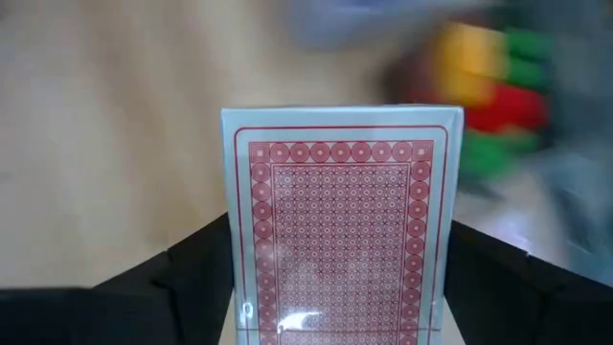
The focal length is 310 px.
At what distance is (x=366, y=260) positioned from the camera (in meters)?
0.089

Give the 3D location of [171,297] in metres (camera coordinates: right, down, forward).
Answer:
(-0.026, 0.024, 0.061)

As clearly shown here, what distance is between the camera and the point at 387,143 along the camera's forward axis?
82 mm

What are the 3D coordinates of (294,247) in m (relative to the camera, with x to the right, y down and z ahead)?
(-0.004, 0.021, 0.088)

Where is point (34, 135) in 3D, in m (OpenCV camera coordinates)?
(-0.172, -0.024, 0.194)

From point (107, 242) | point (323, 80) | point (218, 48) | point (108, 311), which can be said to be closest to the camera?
point (108, 311)

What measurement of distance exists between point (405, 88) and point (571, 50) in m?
0.187

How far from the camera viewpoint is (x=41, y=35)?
19.9cm

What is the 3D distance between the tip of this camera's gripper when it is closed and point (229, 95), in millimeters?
167

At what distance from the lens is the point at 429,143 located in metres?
0.082

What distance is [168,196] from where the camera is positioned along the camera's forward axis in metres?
0.220

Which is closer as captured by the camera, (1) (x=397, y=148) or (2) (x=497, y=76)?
(1) (x=397, y=148)

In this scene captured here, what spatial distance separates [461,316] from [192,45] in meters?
0.236

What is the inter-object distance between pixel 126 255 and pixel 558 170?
15.13 inches

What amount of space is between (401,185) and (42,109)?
0.749 ft

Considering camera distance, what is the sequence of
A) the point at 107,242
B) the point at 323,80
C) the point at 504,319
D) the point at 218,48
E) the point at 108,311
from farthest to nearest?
the point at 323,80
the point at 218,48
the point at 107,242
the point at 504,319
the point at 108,311

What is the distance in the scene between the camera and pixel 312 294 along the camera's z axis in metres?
0.091

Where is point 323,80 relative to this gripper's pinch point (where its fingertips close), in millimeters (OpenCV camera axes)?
(3, -99, 158)

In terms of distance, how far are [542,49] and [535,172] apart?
12.3 cm

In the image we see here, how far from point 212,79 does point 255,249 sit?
183 millimetres

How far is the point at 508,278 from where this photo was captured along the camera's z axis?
68 mm

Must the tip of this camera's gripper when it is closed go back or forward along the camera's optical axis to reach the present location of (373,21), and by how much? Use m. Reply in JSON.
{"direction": "forward", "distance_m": 0.096}

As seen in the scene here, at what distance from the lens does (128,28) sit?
0.216 metres

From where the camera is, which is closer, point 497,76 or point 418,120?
point 418,120

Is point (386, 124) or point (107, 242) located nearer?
point (386, 124)

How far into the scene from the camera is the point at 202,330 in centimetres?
7.5

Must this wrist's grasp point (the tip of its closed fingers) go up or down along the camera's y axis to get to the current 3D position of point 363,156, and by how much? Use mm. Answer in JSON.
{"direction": "up", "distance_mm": 23}
